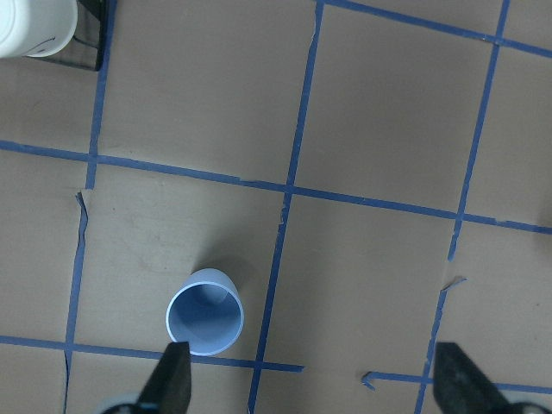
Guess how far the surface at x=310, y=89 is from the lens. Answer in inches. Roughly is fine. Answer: 20
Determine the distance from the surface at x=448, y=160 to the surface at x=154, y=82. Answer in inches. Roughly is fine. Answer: 15
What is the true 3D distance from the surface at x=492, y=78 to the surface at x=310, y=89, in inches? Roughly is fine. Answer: 10
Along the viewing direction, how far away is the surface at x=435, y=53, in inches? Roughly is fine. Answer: 21
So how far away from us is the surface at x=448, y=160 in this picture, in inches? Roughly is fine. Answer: 21
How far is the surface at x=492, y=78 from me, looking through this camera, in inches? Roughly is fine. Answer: 21
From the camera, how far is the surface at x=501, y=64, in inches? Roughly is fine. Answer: 21
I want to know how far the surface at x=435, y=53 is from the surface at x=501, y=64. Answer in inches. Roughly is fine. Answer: 4
